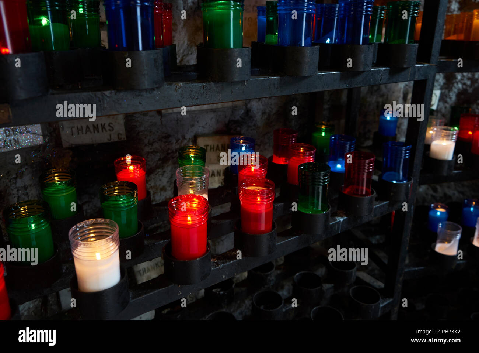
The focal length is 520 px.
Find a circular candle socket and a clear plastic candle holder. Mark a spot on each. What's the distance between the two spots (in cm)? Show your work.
Circular candle socket: pixel (102, 300), depth: about 68.0 cm
Clear plastic candle holder: pixel (95, 253), depth: about 66.9 cm
Difference in the image plane: about 6.2 cm
Depth difference = 68.0 - 66.9 = 1.1 cm
Distance = sqrt(difference in the image plane^2 + depth difference^2) = sqrt(6.2^2 + 1.1^2) = 6.3 cm
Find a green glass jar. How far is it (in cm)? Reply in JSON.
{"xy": [30, 227], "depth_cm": 70.0}
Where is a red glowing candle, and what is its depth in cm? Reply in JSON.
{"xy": [188, 226], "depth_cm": 73.0}
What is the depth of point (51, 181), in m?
0.792
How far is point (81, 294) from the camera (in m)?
0.674
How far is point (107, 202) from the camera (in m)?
0.766
